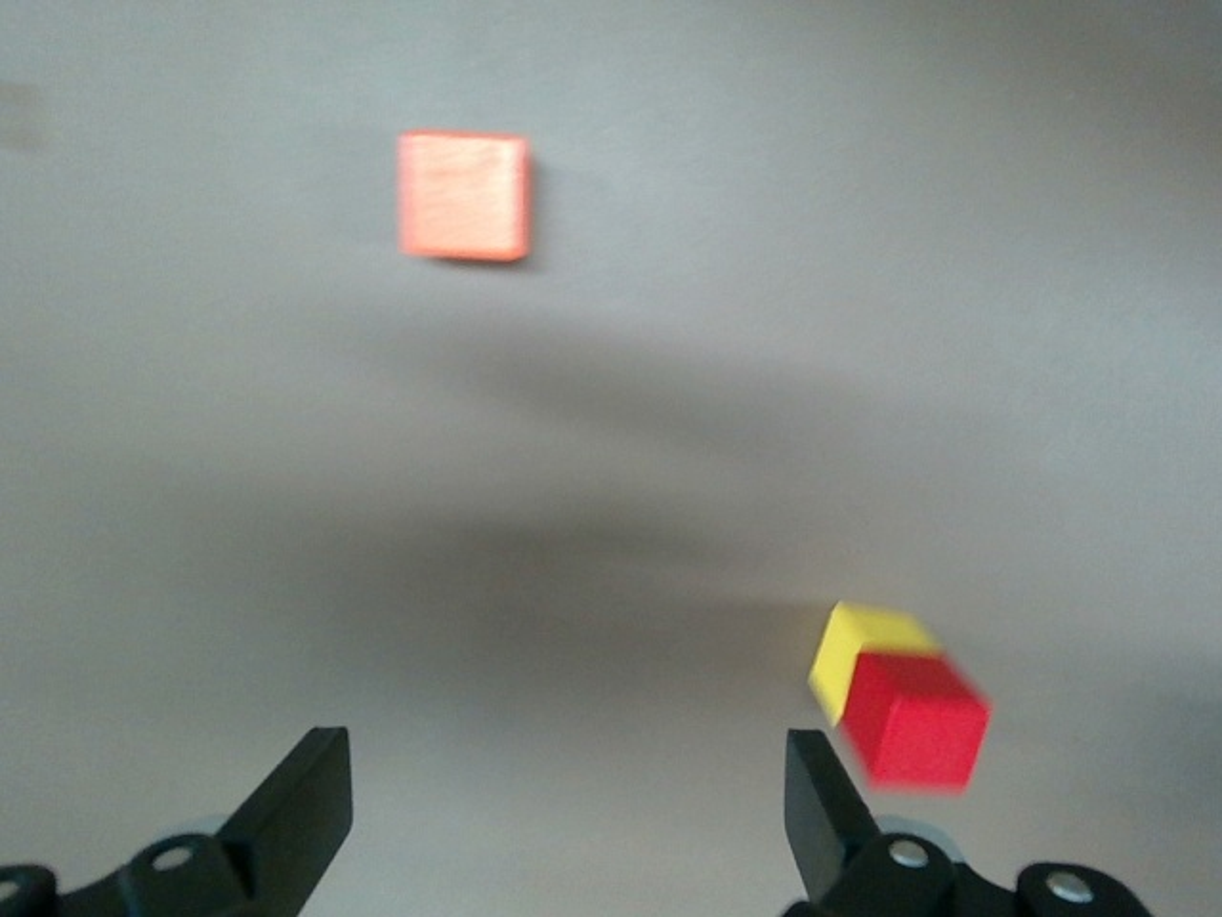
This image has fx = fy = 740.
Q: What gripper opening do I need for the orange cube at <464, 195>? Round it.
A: 5 cm
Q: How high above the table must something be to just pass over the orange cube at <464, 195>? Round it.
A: 5 cm
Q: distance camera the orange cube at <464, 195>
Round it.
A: 32 cm
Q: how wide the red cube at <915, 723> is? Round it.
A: 7 cm
